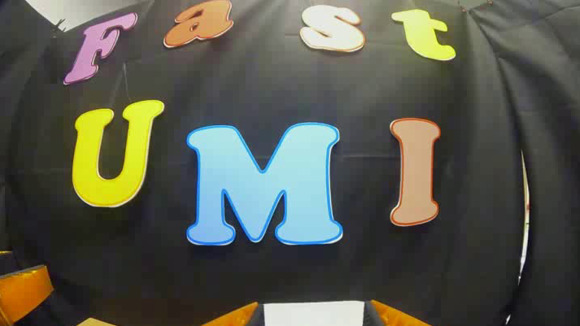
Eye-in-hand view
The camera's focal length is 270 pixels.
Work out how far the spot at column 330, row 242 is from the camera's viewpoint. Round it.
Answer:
Around 53 cm
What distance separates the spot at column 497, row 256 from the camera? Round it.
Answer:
Around 52 cm
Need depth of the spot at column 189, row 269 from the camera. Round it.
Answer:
Around 53 cm
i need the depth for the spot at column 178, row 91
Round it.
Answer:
Around 59 cm
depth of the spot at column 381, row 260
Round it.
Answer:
Around 56 cm
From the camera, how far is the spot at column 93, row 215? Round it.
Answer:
Around 53 cm
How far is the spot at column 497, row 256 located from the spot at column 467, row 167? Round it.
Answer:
Around 32 cm
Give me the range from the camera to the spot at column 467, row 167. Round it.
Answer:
Around 59 cm
